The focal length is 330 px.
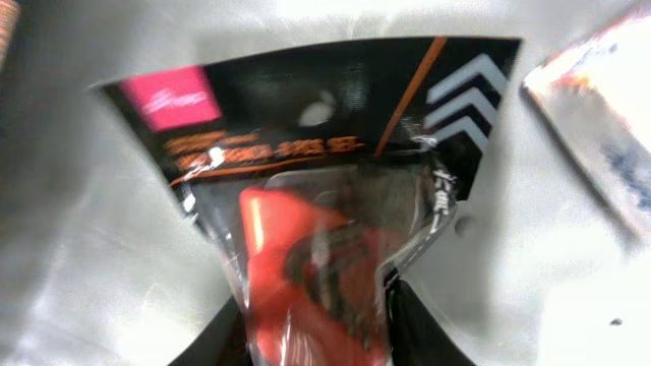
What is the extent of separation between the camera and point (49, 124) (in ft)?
0.279

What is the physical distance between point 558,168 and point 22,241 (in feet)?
0.508

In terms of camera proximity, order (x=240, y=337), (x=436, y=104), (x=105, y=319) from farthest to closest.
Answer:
(x=105, y=319) > (x=436, y=104) > (x=240, y=337)

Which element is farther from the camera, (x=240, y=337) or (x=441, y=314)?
(x=441, y=314)

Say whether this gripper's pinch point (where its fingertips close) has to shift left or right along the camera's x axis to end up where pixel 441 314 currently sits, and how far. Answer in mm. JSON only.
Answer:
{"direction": "right", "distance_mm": 37}

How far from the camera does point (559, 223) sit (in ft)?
0.309

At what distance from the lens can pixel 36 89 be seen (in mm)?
78

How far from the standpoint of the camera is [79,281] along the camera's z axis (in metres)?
0.101

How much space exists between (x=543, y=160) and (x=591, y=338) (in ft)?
0.202

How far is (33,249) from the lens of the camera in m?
0.097

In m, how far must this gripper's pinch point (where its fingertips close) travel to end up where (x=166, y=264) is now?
0.049

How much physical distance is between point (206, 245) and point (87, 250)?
3.6cm

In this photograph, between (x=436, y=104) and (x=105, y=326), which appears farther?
(x=105, y=326)

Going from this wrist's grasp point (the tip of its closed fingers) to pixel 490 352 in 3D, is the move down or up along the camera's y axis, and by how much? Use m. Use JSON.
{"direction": "down", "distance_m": 0.021}

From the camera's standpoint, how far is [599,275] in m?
0.098

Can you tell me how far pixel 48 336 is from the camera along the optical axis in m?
0.107

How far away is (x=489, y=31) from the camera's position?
0.268 feet

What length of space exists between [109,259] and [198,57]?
67 millimetres

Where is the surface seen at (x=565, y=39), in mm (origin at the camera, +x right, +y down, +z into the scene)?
(60, -36, 82)

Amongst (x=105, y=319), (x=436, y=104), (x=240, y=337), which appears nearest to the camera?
(x=240, y=337)

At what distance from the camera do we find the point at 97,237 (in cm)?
9.7

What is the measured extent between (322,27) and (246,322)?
7.1 centimetres

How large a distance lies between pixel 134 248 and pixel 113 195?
1.7 cm

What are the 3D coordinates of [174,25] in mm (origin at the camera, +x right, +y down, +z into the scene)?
(-38, -39, 81)

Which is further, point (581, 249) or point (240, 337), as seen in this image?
point (581, 249)

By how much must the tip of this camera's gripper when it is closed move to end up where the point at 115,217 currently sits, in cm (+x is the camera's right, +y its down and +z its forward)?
(-6.1, -2.4, 0.0)

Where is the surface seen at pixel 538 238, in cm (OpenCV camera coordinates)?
(6.2, 1.6, 9.6)
